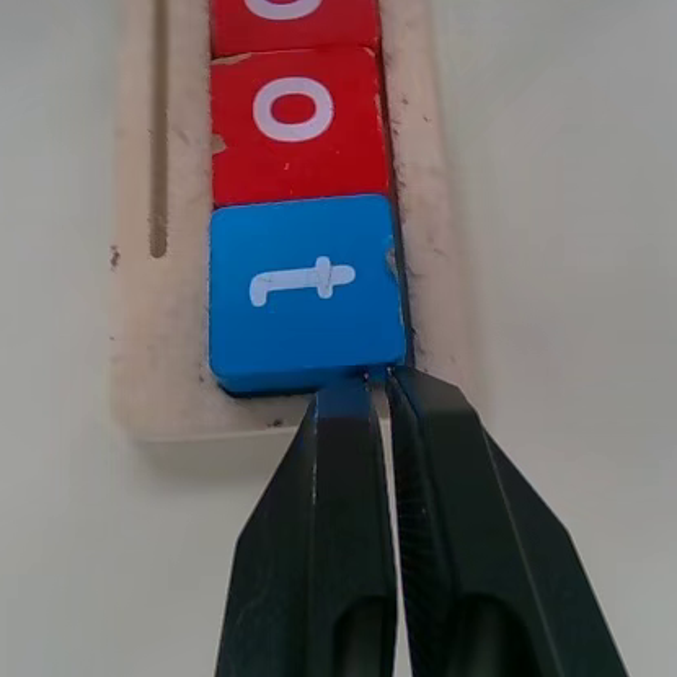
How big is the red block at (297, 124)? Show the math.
Actual span ≈ 3.0 cm
Endpoints: (213, 132), (381, 118)
Span in pixels = sqrt((381 - 213)^2 + (132 - 118)^2) = 169 px
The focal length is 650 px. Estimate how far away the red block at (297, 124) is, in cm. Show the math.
Depth = focal length * actual span / span in pixels = 650 * 3.0 / 169 = 11.5 cm
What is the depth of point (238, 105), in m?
0.116
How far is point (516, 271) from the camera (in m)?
0.125
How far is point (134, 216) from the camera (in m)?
0.117
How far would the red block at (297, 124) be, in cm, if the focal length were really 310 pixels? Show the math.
Depth = focal length * actual span / span in pixels = 310 * 3.0 / 169 = 5.5 cm
